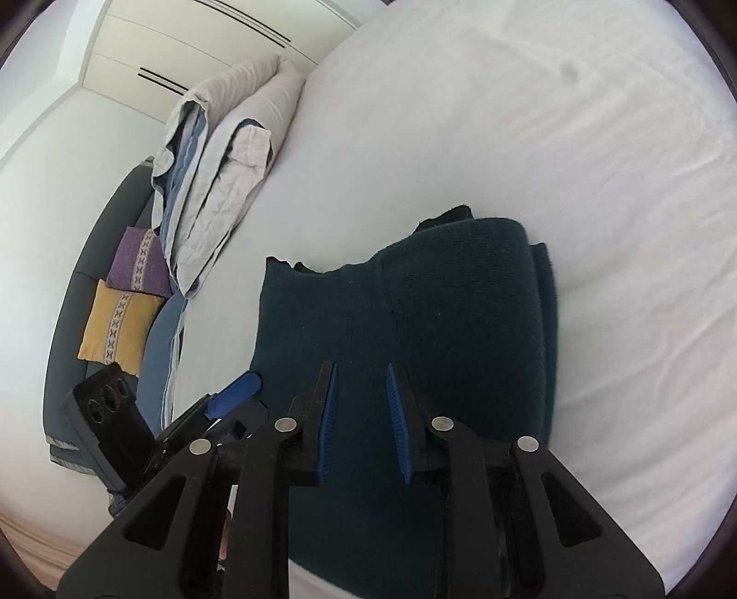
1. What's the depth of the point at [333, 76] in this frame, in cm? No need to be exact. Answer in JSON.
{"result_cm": 62}
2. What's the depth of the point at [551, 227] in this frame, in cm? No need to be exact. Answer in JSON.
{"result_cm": 14}
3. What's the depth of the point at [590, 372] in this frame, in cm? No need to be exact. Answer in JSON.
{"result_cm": 10}
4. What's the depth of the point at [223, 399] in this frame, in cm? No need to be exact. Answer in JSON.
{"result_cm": 22}
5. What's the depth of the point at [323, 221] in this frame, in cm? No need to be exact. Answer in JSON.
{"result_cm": 35}
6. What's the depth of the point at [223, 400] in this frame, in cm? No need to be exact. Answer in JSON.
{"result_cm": 22}
